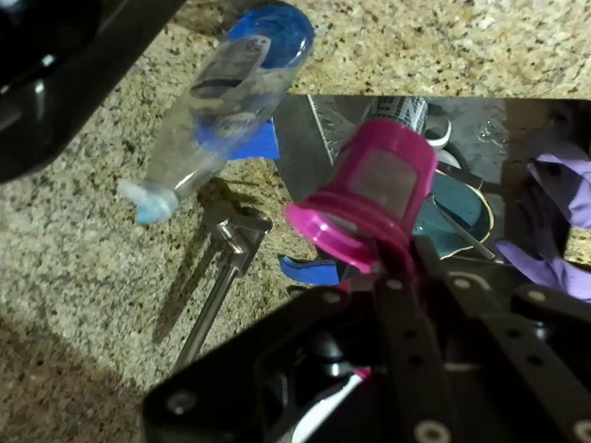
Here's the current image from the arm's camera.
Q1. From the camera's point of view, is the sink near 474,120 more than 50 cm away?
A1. yep

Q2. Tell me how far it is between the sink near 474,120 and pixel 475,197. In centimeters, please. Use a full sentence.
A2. The 3D distance between the sink near 474,120 and pixel 475,197 comes to 11.0 cm.

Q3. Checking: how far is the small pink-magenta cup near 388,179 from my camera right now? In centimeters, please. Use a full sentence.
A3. The range from the camera to the small pink-magenta cup near 388,179 is 16.2 cm.

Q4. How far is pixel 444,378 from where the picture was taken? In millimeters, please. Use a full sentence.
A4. The camera is separated from pixel 444,378 by 82 mm.

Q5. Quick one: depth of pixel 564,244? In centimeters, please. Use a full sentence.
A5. Seen from the camera, pixel 564,244 lies at a depth of 53.6 cm.

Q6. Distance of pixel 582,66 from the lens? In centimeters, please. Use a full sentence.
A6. In this image, the depth of pixel 582,66 is roughly 35.2 cm.

